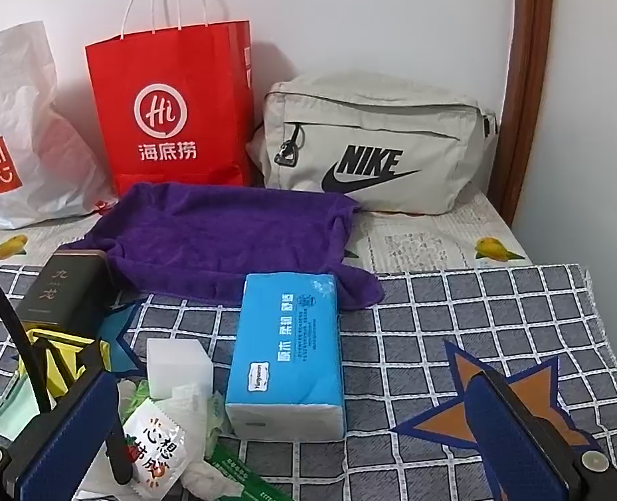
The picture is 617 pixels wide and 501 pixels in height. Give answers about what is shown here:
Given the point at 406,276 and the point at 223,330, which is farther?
the point at 406,276

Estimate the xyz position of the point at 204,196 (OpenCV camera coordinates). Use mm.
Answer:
(-156, -82, 597)

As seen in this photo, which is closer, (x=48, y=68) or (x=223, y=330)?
(x=223, y=330)

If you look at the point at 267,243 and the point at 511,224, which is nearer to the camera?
the point at 267,243

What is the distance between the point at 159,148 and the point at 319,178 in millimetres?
250

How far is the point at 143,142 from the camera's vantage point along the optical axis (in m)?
0.58

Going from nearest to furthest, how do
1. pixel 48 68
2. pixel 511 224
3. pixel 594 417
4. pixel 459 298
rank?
pixel 594 417 < pixel 459 298 < pixel 48 68 < pixel 511 224

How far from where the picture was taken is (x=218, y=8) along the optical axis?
0.58 metres

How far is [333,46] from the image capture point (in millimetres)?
630

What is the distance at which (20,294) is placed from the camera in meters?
0.44

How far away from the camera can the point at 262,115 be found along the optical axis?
26.07 inches

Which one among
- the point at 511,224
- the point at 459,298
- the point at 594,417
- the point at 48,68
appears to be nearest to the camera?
the point at 594,417

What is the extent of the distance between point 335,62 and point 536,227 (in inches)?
19.04

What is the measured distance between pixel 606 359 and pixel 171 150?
2.135 feet

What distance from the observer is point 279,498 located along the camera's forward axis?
0.27m

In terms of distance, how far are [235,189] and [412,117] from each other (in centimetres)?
28.6

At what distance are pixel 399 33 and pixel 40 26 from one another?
0.58m

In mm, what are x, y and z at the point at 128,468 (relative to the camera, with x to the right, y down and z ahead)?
(-130, 160, 248)

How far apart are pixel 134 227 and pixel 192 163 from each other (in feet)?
0.43

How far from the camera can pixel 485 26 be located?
0.61 m

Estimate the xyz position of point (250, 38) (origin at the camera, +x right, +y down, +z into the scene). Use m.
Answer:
(-0.090, -0.335, 0.582)

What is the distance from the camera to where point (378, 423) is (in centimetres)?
32.2

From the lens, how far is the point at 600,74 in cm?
45.8
